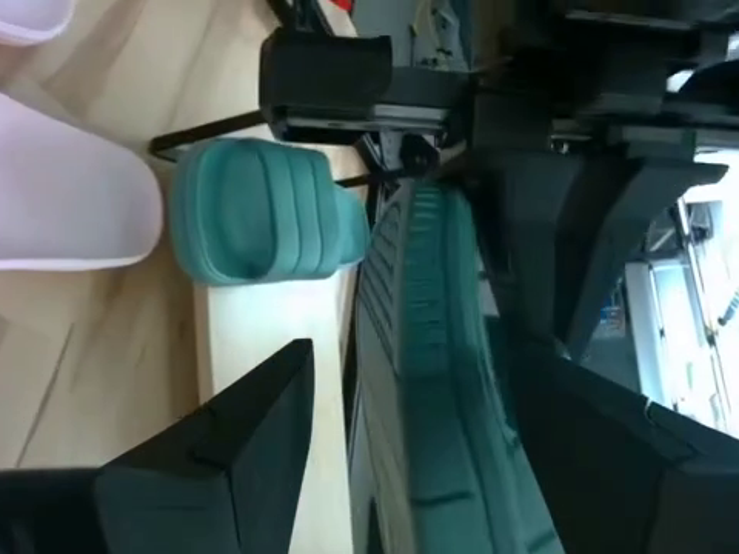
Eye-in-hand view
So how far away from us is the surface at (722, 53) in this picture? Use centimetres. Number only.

13.2

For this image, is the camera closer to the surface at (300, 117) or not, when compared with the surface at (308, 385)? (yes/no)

no

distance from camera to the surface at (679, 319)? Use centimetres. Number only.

430.7

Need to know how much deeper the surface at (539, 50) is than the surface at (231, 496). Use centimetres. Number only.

6.8

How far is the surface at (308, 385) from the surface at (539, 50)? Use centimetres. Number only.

10.3

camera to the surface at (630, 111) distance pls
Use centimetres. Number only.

13.5

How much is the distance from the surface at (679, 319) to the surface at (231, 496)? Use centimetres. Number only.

505.7

